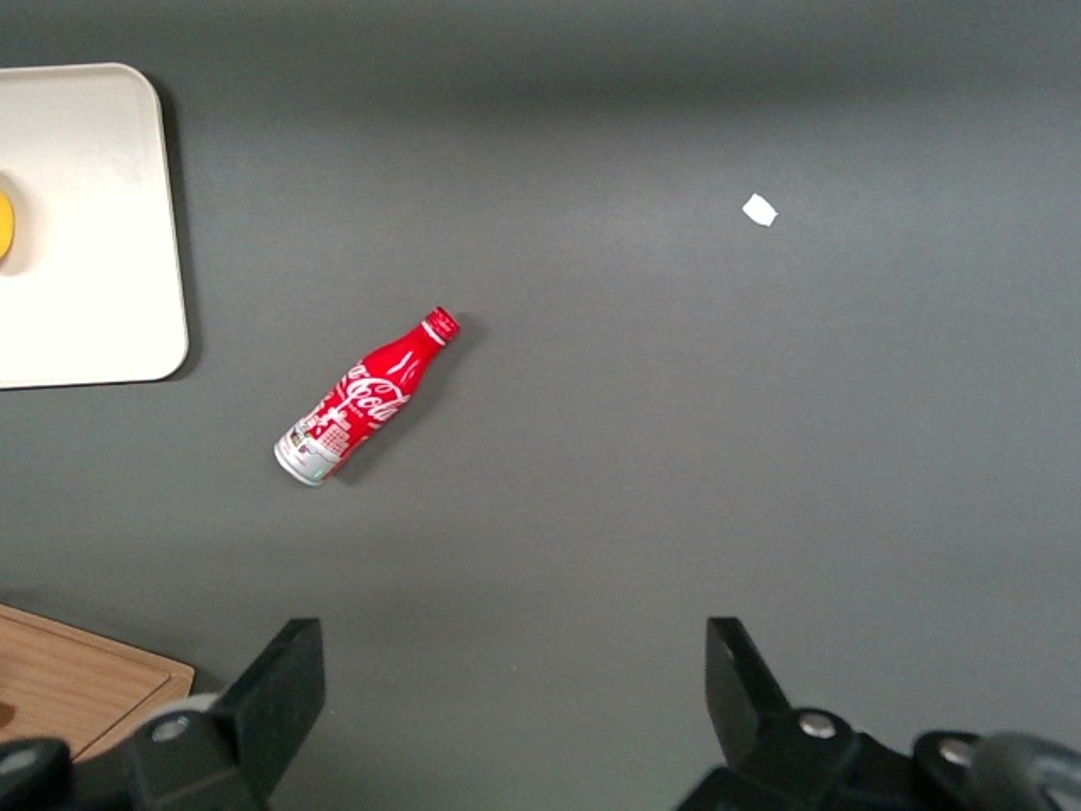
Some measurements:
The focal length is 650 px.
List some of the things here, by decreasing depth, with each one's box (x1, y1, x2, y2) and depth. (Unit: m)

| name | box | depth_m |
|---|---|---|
| white tray | [0, 64, 187, 389] | 0.578 |
| white paper scrap | [743, 194, 777, 226] | 0.577 |
| yellow object | [0, 191, 15, 260] | 0.562 |
| red Coca-Cola bottle | [274, 308, 459, 487] | 0.525 |

